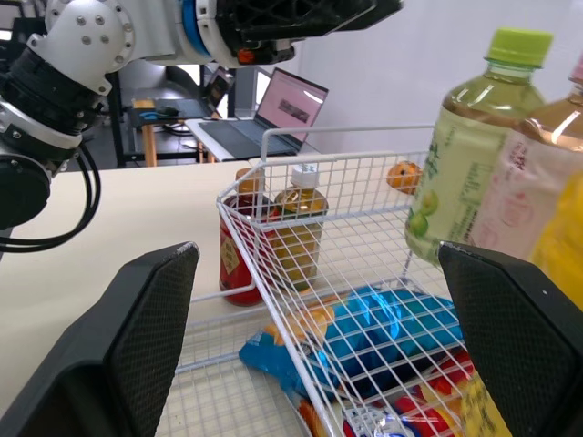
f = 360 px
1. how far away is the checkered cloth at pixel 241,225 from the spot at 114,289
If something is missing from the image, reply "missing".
missing
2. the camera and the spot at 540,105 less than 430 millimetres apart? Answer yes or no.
yes
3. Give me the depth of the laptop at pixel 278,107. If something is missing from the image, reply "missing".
~1177 millimetres
